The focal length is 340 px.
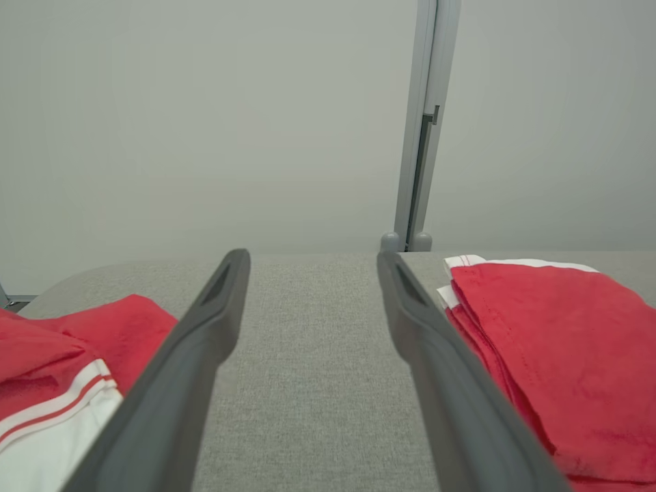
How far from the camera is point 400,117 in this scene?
0.603 metres

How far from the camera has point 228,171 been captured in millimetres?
646

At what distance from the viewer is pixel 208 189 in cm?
66.2

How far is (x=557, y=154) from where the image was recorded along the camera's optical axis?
0.638m

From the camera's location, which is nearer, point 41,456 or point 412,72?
point 41,456

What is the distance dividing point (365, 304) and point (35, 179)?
2.382 feet

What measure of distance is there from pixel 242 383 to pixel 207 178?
502 millimetres

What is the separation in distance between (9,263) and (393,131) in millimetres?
902

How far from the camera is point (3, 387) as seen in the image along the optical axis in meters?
0.191

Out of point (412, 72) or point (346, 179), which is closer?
point (412, 72)

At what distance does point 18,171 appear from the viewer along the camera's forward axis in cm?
63.2

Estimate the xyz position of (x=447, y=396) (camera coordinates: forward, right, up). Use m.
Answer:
(0.064, 0.022, -0.028)

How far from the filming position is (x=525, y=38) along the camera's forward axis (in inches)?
21.22

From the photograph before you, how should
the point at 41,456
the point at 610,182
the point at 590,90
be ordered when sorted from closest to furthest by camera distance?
the point at 41,456
the point at 590,90
the point at 610,182

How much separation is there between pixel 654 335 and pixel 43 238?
979mm

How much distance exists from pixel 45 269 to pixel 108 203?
0.857 ft

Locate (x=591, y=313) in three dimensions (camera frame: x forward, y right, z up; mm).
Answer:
(233, 184, -47)

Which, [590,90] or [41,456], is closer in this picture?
[41,456]

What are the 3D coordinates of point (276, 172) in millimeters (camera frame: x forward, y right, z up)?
(648, -101, 143)

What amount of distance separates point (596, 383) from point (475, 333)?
0.068 m

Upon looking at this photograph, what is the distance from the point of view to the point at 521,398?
7.21 inches

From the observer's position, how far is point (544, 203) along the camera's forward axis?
68.9cm

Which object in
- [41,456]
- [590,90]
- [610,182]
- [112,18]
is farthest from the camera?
[610,182]
